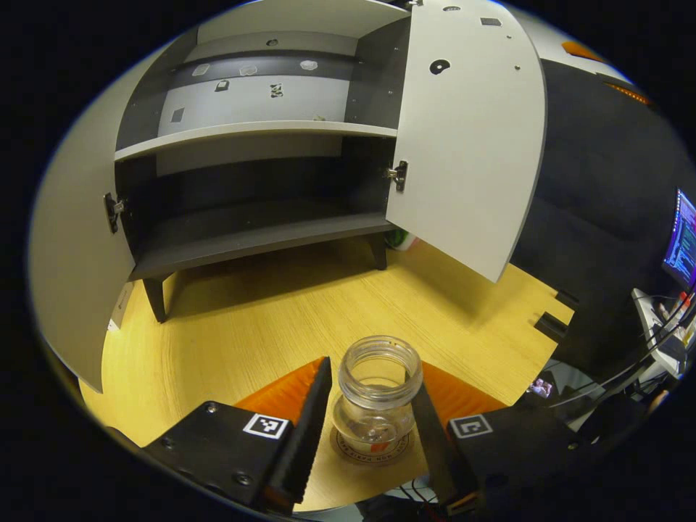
From the viewpoint of this photo, pixel (417, 164) is 30.8 centimeters away.
Pixel (502, 219) is more remote from the camera than pixel (529, 193) by 3.8 centimeters.
Between pixel (309, 303) and pixel (473, 111), the one lying at greater depth is pixel (309, 303).
Measured from the camera, pixel (420, 169) is 30.7 centimeters away.
The camera sees pixel (207, 238) at a depth of 32.5 centimeters.
